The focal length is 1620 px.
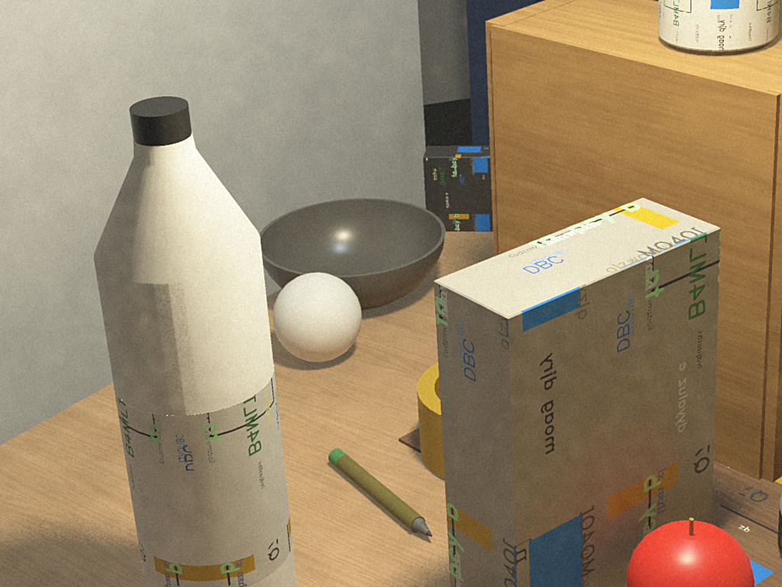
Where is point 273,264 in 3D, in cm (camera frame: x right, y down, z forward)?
(-9.1, -2.2, 126.1)

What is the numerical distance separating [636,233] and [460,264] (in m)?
0.47

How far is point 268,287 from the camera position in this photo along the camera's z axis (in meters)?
1.53

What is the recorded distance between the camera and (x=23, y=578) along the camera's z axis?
3.266 ft

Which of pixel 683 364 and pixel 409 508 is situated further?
pixel 409 508

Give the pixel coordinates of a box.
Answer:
(578,397)

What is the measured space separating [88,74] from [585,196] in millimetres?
447

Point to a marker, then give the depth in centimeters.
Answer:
(379,492), 103.9 centimeters

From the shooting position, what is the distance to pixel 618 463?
2.976ft

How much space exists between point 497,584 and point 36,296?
1.816 ft

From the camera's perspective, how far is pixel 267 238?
4.341 feet

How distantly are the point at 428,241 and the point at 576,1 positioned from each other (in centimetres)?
28.6

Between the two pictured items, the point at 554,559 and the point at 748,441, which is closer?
the point at 554,559

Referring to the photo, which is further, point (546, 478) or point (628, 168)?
point (628, 168)

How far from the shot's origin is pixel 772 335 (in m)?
0.99

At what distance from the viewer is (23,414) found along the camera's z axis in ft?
4.35

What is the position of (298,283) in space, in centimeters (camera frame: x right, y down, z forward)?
(-6.8, -0.7, 119.5)

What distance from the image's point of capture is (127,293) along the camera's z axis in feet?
2.72

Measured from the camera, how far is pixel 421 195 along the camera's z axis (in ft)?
5.51
